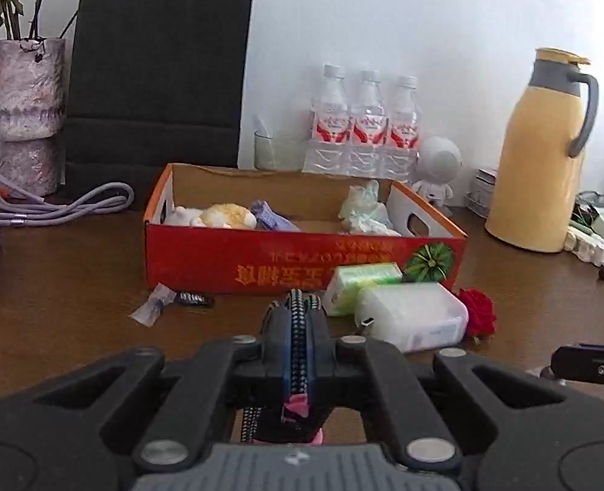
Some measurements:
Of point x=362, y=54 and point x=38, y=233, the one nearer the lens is point x=38, y=233.
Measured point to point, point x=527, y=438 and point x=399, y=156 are 28 inches apart.
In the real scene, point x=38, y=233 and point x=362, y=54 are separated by 22 inches, point to point.
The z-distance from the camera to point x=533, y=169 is 24 inches.
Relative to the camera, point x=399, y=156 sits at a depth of 29 inches.
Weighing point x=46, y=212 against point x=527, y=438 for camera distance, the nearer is point x=527, y=438.
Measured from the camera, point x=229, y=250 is 17 inches away.
